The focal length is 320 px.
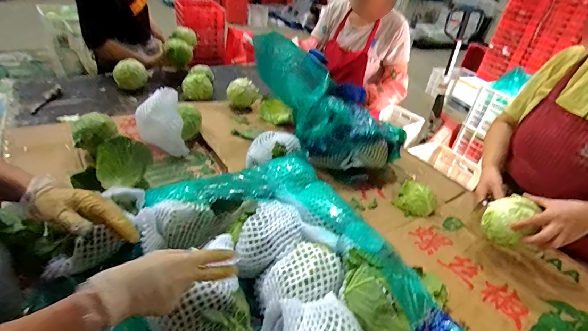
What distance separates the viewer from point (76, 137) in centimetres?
86.6

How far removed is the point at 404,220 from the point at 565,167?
411 millimetres

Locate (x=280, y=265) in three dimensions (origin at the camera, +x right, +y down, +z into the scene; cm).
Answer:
(-2.3, 17.7, 56.6)

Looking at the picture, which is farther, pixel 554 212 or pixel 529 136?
pixel 529 136

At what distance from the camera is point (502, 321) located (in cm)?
65.2

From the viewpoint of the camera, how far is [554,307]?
698mm

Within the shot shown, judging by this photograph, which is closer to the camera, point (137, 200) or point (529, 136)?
point (137, 200)

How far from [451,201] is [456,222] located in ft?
0.304

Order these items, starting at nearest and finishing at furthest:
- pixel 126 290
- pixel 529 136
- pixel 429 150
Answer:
1. pixel 126 290
2. pixel 529 136
3. pixel 429 150

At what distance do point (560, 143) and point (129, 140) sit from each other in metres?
1.067

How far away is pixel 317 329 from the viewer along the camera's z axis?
1.544 ft

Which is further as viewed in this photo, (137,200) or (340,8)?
(340,8)

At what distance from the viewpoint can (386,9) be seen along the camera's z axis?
124.6cm

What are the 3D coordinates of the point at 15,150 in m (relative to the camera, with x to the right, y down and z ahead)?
(-0.833, -0.045, 0.966)

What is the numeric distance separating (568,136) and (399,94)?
0.658 metres

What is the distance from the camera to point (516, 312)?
2.214 feet

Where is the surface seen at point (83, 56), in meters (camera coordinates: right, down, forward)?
(-1.562, -0.815, 2.401)

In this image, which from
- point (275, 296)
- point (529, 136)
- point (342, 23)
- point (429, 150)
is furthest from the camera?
point (429, 150)

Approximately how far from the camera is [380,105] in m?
1.354

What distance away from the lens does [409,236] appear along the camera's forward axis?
2.691 feet

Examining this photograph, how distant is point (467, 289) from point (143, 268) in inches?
26.02

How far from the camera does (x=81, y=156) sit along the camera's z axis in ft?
3.000

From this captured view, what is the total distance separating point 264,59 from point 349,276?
0.689 meters
